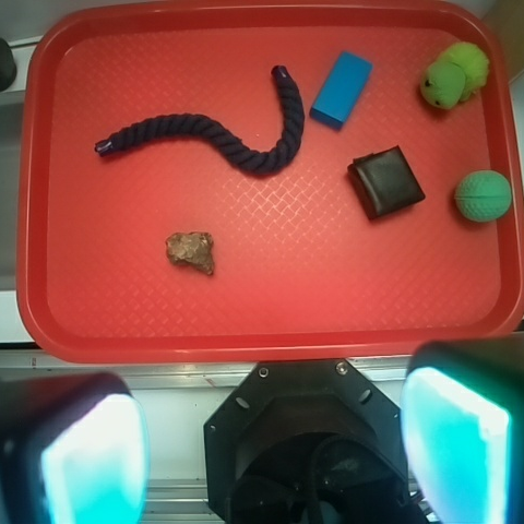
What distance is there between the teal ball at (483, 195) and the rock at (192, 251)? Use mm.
220
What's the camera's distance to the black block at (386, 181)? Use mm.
269
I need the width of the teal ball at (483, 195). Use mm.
42
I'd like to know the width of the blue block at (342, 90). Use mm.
29
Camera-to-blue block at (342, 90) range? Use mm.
286
